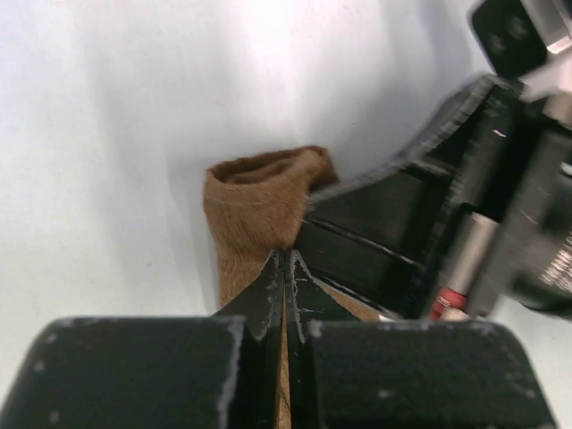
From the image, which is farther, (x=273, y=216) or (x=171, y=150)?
(x=171, y=150)

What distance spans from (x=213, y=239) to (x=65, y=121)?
0.084m

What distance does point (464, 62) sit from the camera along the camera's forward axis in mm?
206

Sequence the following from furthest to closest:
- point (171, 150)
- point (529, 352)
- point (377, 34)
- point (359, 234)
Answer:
point (529, 352) → point (377, 34) → point (171, 150) → point (359, 234)

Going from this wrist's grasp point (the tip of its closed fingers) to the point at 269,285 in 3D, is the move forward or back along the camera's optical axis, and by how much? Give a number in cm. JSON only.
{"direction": "back", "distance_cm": 4.5}

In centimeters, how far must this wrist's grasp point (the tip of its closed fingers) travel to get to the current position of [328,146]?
7.0

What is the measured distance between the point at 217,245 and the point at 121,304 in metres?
0.057

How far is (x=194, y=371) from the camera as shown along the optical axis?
0.103 ft

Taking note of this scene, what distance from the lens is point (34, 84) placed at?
0.486 ft

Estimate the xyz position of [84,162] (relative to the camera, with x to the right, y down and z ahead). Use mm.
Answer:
(-90, -22, 156)

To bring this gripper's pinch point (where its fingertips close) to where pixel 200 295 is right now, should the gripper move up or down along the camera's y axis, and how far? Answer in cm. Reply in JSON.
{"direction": "down", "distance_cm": 2.5}

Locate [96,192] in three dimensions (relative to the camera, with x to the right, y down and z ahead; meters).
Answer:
(-0.086, -0.008, 0.159)

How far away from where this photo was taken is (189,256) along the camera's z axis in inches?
6.87

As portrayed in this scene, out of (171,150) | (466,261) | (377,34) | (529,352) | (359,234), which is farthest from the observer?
(529,352)

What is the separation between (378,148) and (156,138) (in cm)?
11.7

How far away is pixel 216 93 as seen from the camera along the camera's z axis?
169mm

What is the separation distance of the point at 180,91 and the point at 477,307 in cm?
15.3

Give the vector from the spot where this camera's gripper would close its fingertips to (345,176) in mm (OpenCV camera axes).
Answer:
(35, -37, 43)

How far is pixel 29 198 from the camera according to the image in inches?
5.97

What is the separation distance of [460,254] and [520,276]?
0.030 metres

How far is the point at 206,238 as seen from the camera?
0.176 m

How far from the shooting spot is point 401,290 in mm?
139

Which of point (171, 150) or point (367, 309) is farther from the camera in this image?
point (171, 150)

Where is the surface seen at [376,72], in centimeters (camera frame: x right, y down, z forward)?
(5.1, -7.6, 19.2)

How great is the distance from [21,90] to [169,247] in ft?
0.295

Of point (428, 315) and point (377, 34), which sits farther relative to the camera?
point (377, 34)

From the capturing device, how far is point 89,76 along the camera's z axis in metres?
0.154
